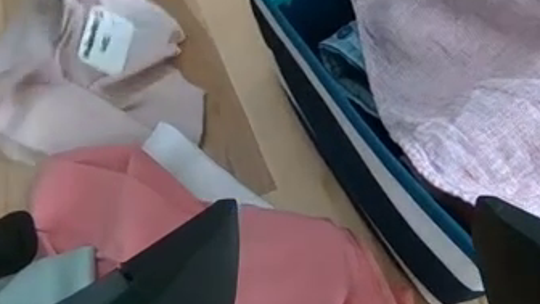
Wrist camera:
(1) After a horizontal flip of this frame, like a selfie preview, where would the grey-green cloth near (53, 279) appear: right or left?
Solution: right
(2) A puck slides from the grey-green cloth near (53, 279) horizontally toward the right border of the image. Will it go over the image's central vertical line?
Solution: yes
